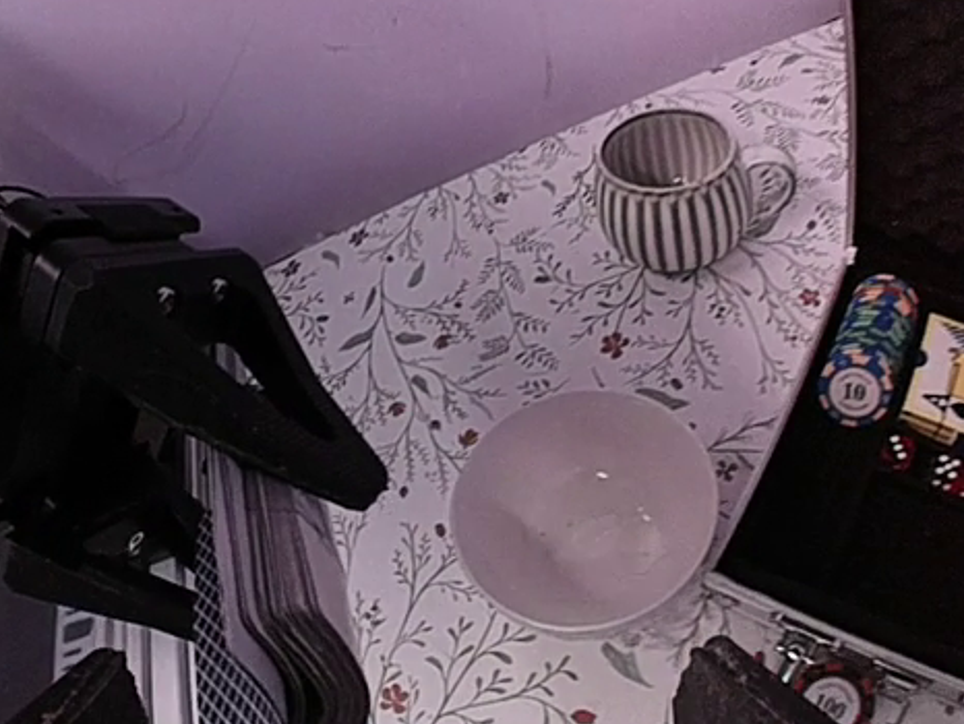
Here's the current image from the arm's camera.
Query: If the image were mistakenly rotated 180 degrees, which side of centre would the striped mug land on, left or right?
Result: left
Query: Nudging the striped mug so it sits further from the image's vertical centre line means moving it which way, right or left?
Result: right
